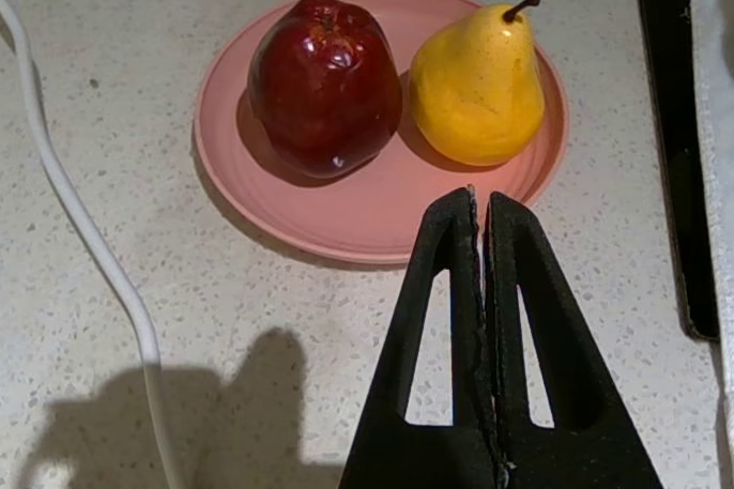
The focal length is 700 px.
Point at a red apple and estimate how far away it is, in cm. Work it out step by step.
Location: (323, 74)
Edges: (285, 15), (368, 160)
Span in the image = √((368 − 285)² + (160 − 15)²) = 167 px
True span ≈ 7.8 cm
Depth = focal length × true span / span in the image = 700 × 7.8 / 167 = 32.7 cm
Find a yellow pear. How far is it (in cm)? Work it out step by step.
Location: (475, 79)
Edges: (472, 13), (480, 166)
Span in the image = √((480 − 472)² + (166 − 13)²) = 153 px
True span ≈ 7.8 cm
Depth = focal length × true span / span in the image = 700 × 7.8 / 153 = 35.7 cm
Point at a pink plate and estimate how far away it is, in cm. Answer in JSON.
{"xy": [347, 218], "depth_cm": 36.2}
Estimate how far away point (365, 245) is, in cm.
35.3
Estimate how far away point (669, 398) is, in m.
0.323
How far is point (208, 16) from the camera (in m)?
0.445
